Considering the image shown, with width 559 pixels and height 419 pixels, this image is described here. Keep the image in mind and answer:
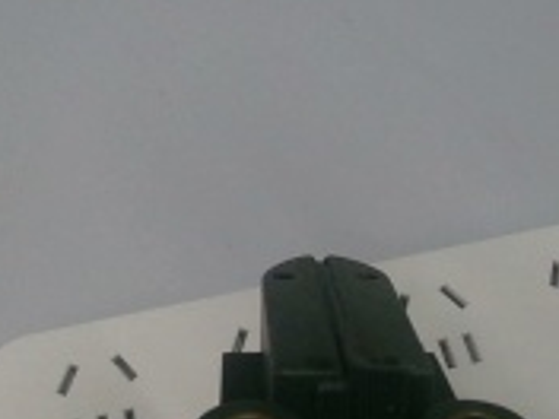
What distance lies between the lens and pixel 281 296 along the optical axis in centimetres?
9.5

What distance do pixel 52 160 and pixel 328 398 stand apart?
0.176m

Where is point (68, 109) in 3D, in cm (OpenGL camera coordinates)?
(-7.4, 3.5, -24.1)

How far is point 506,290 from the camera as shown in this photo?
176mm

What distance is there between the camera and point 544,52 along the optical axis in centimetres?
26.2

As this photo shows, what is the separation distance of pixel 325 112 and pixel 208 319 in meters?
0.103

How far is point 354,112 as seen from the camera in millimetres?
244

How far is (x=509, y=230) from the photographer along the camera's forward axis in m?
0.221

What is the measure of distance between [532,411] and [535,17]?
0.548ft

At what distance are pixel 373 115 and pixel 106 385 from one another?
13.5 centimetres

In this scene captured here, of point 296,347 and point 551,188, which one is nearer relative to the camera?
point 296,347

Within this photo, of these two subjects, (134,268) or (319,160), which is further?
(319,160)

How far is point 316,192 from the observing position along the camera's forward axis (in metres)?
0.226

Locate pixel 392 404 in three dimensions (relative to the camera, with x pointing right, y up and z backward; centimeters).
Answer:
(1.3, -2.3, -8.1)

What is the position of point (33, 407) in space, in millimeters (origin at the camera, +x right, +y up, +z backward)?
(-57, -46, -154)

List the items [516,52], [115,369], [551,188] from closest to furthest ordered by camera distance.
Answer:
[115,369] < [551,188] < [516,52]

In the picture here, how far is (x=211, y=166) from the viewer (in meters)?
0.230

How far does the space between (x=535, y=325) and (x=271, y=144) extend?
0.345 ft

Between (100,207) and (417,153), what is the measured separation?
0.349ft

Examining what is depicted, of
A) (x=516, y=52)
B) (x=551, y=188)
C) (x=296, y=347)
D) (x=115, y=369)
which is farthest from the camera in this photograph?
(x=516, y=52)

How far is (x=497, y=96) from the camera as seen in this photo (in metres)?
0.250

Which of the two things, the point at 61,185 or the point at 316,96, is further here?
the point at 316,96

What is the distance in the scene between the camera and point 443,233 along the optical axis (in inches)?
8.63
